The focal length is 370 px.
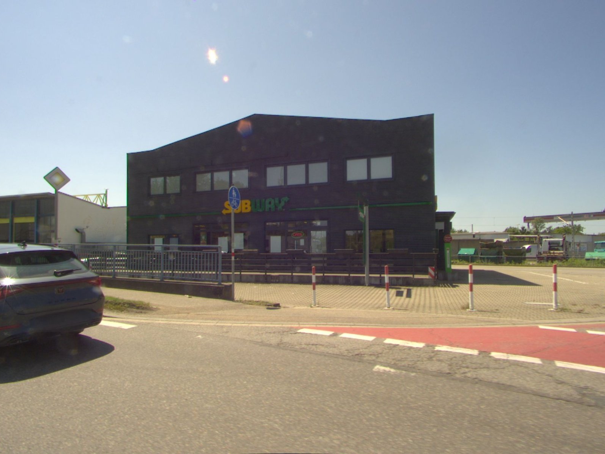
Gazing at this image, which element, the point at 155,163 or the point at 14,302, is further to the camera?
the point at 155,163

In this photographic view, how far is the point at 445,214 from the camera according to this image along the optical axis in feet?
79.1

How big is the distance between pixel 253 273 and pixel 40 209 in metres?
25.2

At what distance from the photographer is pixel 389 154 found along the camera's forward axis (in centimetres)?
1802

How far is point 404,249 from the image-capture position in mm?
17487

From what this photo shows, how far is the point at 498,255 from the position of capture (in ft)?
141

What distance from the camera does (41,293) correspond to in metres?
4.37

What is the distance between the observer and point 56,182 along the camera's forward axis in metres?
8.83

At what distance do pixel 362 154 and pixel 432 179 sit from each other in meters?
3.43

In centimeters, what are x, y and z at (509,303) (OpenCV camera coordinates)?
(552, 198, 1014)

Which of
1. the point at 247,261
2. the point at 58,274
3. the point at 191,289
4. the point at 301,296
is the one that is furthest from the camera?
the point at 247,261

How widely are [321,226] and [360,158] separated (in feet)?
18.7

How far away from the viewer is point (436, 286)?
46.9 feet

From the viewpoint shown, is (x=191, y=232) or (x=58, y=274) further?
(x=191, y=232)

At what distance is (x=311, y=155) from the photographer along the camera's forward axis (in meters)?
19.2

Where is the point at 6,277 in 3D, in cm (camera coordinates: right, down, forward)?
(-335, 54, 404)

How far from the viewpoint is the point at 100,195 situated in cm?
3555

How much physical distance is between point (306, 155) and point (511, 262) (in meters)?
32.6

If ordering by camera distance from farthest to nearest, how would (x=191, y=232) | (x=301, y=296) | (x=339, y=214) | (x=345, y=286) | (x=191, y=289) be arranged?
(x=191, y=232)
(x=339, y=214)
(x=345, y=286)
(x=301, y=296)
(x=191, y=289)

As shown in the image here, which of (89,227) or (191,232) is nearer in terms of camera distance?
(191,232)

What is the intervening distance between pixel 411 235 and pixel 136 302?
1293 centimetres

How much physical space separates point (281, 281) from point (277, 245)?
12.2ft

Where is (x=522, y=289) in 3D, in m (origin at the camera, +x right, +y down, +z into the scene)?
(7.87, 2.15, 13.67)
